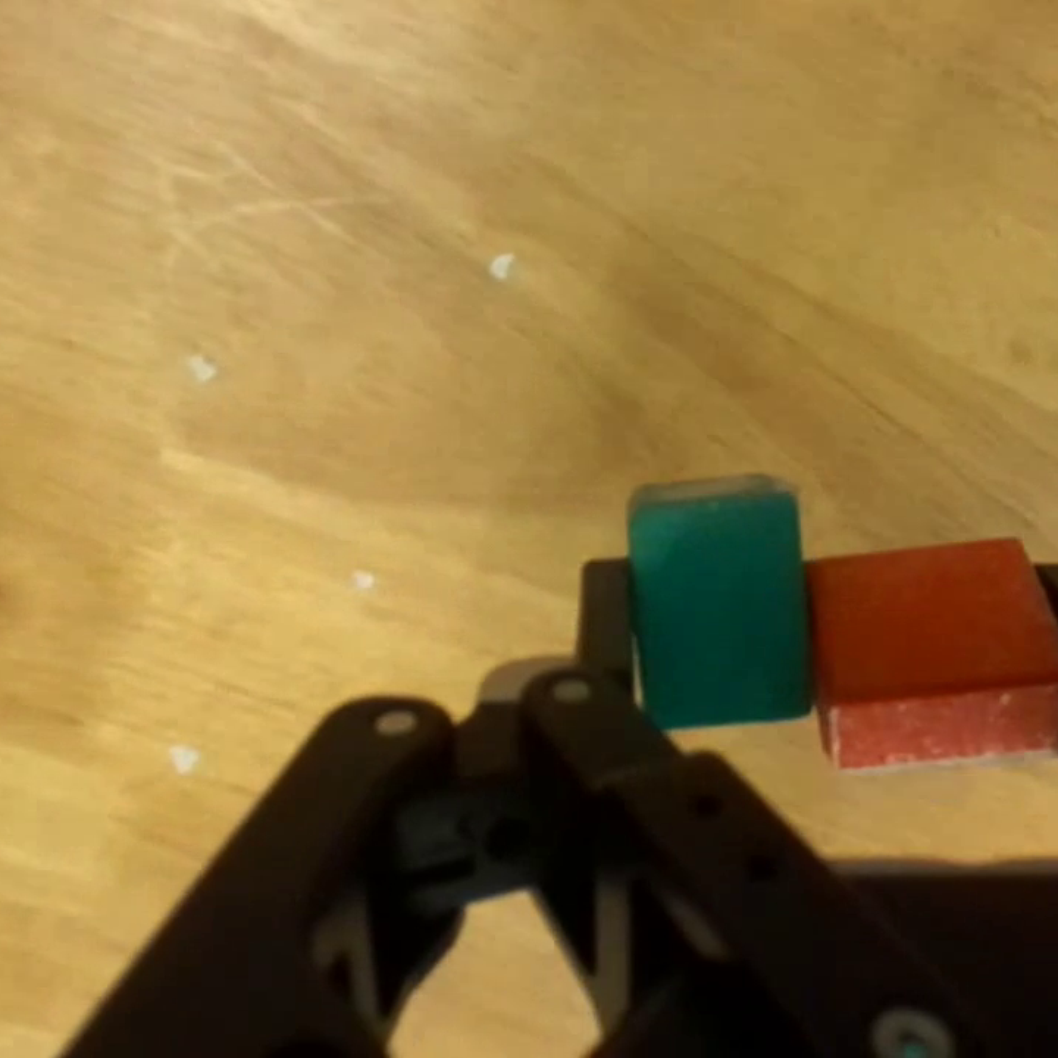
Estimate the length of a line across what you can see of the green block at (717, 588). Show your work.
Actual span ~ 3.6 cm
Opposite edges: (709, 480), (729, 723)
Apparent span = sqrt((729 - 709)**2 + (723 - 480)**2) = 244 px
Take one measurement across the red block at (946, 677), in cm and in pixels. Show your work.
Actual span ~ 3.1 cm
Opposite edges: (934, 547), (954, 759)
Apparent span = sqrt((954 - 934)**2 + (759 - 547)**2) = 213 px
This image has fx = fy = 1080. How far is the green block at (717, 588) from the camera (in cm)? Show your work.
Distance = focal length * actual span / apparent span = 1080 * 3.6 / 244 = 15.9 cm
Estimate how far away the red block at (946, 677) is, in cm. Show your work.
Distance = focal length * actual span / apparent span = 1080 * 3.1 / 213 = 15.7 cm
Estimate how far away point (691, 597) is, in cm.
15.7
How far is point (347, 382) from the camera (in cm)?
20.4
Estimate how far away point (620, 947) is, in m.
0.103
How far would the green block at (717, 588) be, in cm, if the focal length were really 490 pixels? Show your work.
Distance = focal length * actual span / apparent span = 490 * 3.6 / 244 = 7.2 cm
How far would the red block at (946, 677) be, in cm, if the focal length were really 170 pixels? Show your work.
Distance = focal length * actual span / apparent span = 170 * 3.1 / 213 = 2.5 cm
